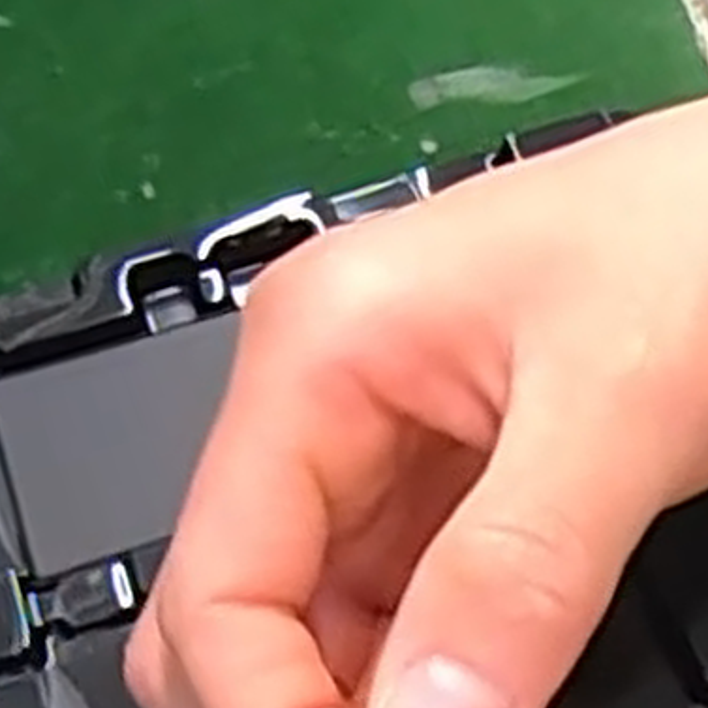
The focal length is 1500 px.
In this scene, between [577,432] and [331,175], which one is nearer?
[577,432]

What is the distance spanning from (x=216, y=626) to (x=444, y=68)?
0.709ft

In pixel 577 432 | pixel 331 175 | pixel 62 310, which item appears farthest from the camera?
pixel 331 175

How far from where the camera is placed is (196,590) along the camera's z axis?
0.191m

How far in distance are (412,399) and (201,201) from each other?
16.4cm

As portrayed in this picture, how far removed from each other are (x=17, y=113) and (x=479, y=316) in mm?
201

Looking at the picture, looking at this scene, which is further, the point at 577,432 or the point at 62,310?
the point at 62,310

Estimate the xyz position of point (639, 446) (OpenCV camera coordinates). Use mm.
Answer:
(35, 11, 190)

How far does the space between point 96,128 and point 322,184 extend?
0.189 feet

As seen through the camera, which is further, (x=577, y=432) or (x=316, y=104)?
(x=316, y=104)

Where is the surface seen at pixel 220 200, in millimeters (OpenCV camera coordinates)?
(-32, -36, 352)

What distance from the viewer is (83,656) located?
0.943 feet

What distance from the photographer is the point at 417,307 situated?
0.196 m

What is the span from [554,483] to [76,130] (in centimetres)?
21.0

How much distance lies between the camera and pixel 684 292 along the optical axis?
197mm

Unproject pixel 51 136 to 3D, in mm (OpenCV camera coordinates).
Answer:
(-74, -53, 360)

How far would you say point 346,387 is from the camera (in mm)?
195

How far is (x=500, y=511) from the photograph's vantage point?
0.183 meters

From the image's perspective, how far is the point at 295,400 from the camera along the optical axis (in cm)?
19.5

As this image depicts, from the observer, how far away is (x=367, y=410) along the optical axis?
0.197m

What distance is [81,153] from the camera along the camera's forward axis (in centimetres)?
35.7

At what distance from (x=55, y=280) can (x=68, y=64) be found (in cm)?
6.8

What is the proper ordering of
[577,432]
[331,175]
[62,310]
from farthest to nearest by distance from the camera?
[331,175] > [62,310] > [577,432]
